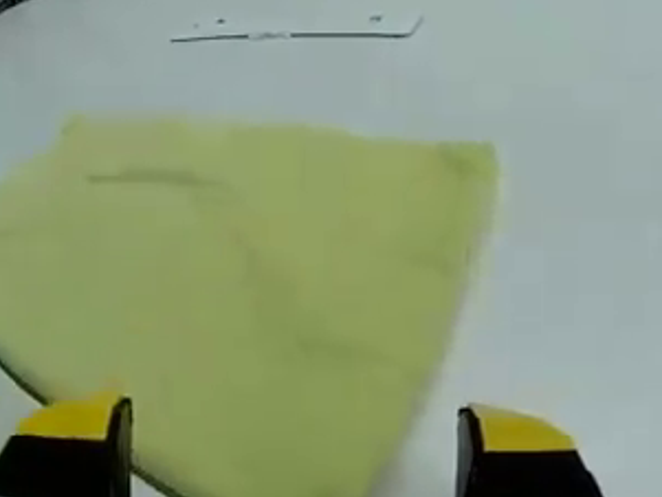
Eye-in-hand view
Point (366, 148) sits 26.9 centimetres from the camera.
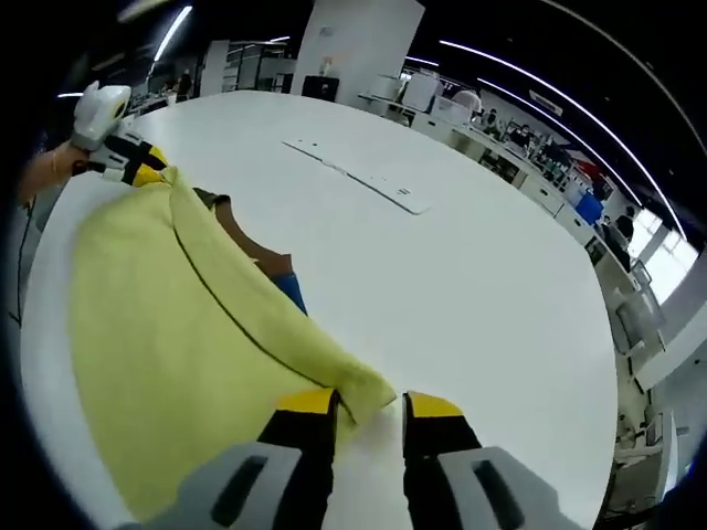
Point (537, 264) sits 27.7 centimetres from the camera.
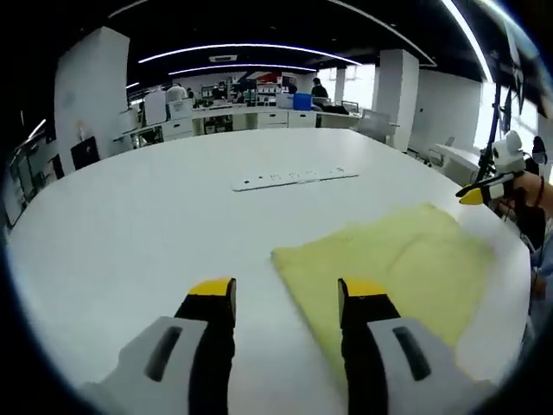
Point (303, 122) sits 224.1 centimetres from the camera.
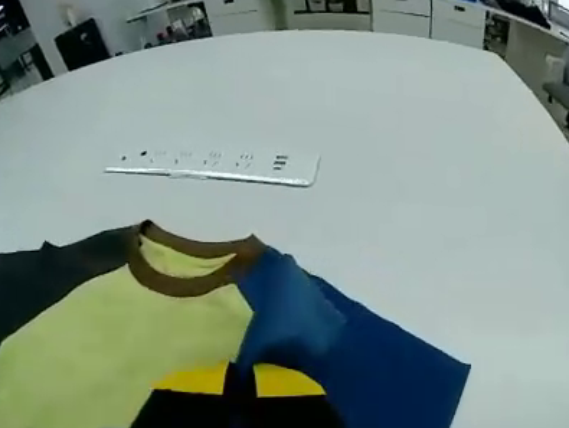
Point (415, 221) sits 26.8 centimetres from the camera.
